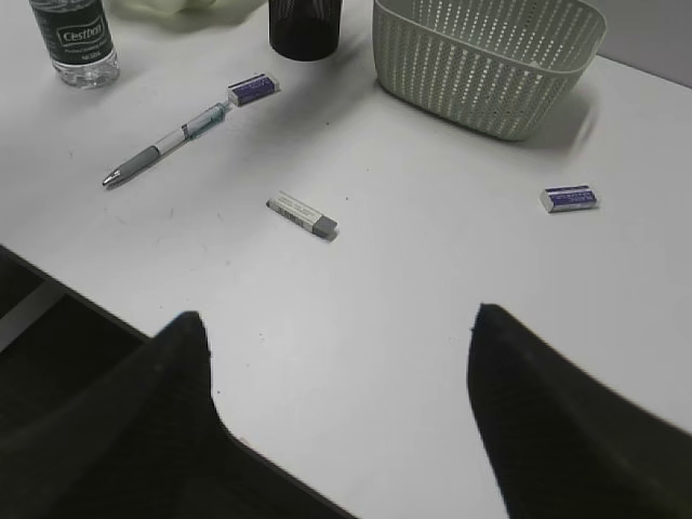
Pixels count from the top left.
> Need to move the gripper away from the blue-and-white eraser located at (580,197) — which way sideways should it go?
left
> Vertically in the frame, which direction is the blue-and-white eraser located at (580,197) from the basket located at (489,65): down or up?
down
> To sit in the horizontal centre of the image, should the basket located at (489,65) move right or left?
left
